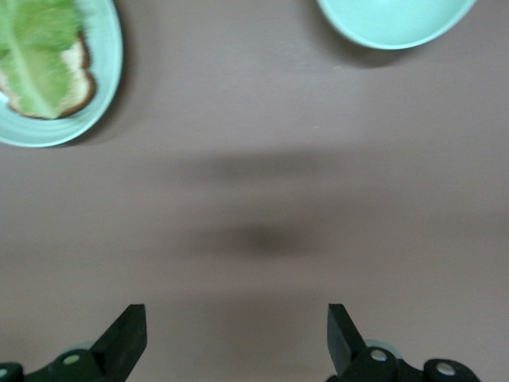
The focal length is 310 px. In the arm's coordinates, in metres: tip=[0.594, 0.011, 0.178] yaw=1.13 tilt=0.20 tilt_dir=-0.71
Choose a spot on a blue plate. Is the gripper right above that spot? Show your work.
Blue plate: at (20, 130)
Where the gripper would land: (256, 204)
Error right in the image ≈ -0.245 m
Error up in the image ≈ 0.085 m
Image right, in the arm's axes = (cos(yaw), sin(yaw)) = (cos(1.13), sin(1.13)) = (0.427, 0.904)
Image up, in the arm's axes = (-sin(yaw), cos(yaw)) = (-0.904, 0.427)
Move = error right × image right + error up × image up = -0.245 × (0.427, 0.904) + 0.085 × (-0.904, 0.427) = (-0.181, -0.185) m
New position = tip + move = (0.594, 0.011) + (-0.181, -0.185) = (0.413, -0.174) m
Distance to move = √((-0.181)² + (-0.185)²) = 0.259 m
Lined up (within 0.02 m)? 0.259 ≥ 0.02, so no
